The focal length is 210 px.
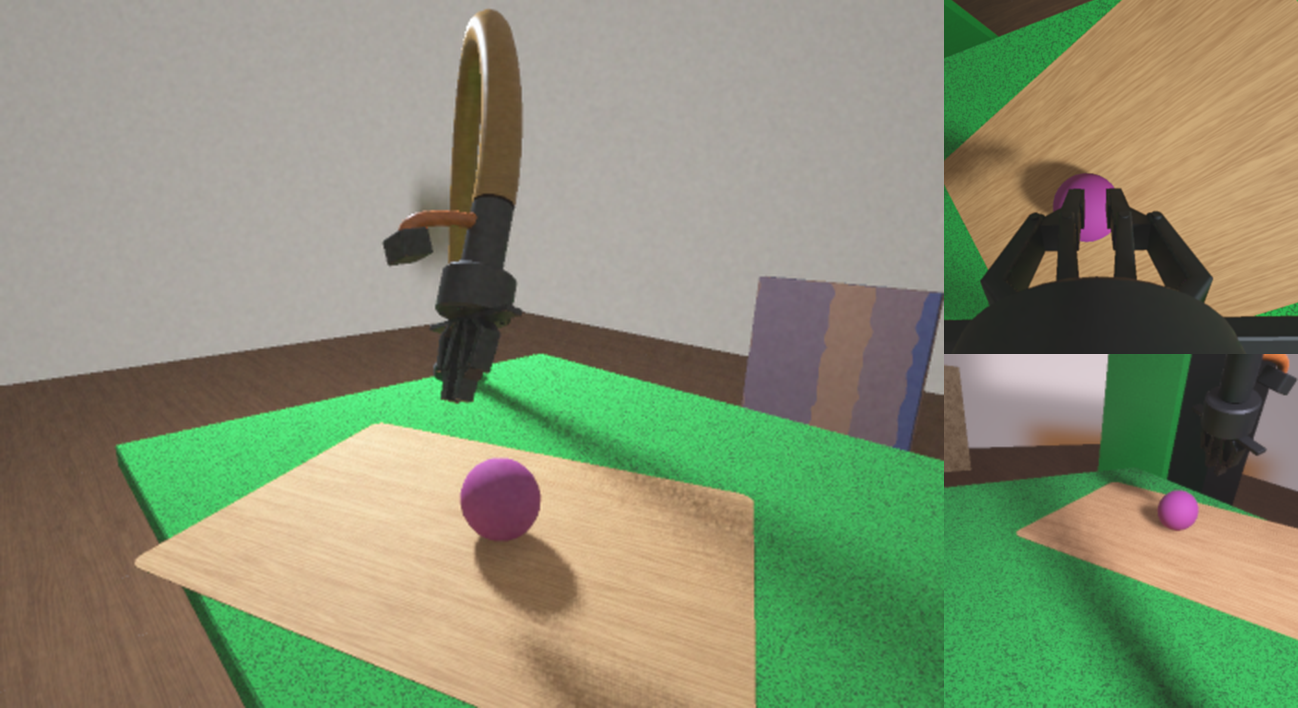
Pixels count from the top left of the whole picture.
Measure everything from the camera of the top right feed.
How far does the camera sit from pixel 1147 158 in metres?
0.240

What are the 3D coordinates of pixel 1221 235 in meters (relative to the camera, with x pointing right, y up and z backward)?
(0.104, -0.062, -0.234)

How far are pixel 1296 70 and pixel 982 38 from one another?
4.665 feet

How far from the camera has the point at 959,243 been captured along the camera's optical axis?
29.8 centimetres

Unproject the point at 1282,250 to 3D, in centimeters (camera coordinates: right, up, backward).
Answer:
(15.7, -7.1, -22.6)

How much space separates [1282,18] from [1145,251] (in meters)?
0.265

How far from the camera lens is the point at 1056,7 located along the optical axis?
114.1 centimetres

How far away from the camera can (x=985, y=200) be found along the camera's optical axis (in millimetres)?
283

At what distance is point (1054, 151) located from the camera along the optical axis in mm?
258

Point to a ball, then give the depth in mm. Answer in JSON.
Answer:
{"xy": [1092, 203], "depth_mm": 184}

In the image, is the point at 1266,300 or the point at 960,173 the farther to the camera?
the point at 960,173

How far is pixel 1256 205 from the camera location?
8.90 inches

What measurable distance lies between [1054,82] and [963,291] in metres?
0.356

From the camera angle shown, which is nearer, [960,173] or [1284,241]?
[1284,241]

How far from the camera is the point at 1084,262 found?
10.35 inches

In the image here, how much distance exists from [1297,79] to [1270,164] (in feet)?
0.260

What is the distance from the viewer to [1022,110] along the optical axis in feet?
0.856
